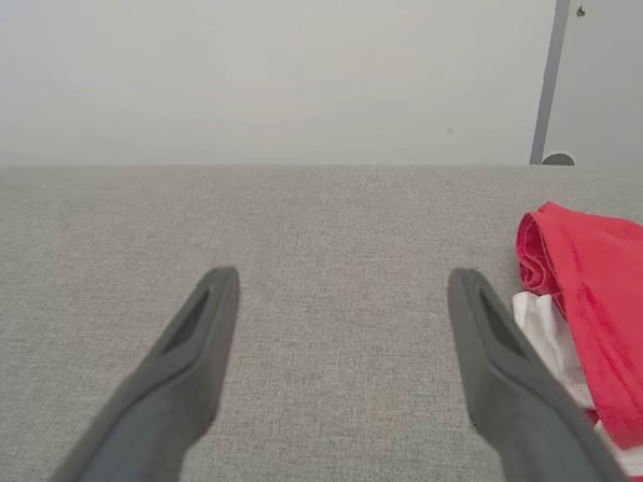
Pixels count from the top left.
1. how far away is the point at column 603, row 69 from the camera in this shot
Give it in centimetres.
66.1 cm
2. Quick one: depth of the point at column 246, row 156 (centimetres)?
70.0 cm
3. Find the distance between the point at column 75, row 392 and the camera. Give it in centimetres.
26.2 cm
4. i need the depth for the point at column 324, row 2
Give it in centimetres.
57.3 cm
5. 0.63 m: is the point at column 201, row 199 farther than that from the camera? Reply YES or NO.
NO
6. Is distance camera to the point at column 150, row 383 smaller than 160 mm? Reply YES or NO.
YES
